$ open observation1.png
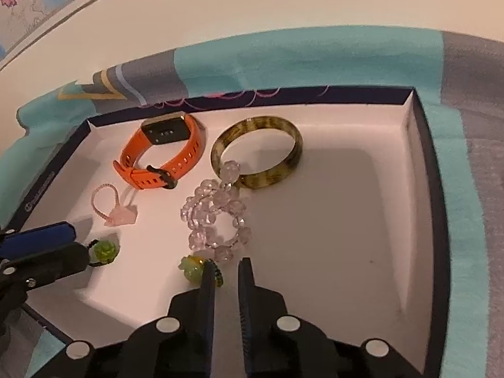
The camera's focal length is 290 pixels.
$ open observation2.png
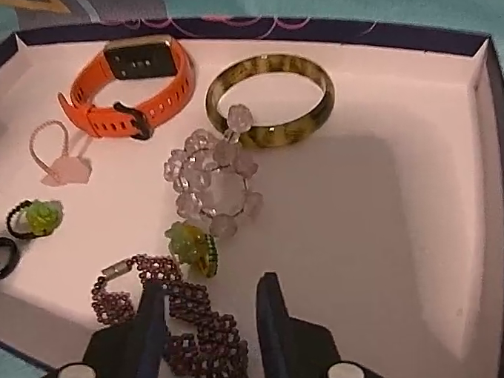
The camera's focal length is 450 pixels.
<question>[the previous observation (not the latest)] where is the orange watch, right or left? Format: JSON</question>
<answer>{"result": "left"}</answer>
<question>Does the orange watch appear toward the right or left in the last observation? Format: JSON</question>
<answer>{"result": "left"}</answer>
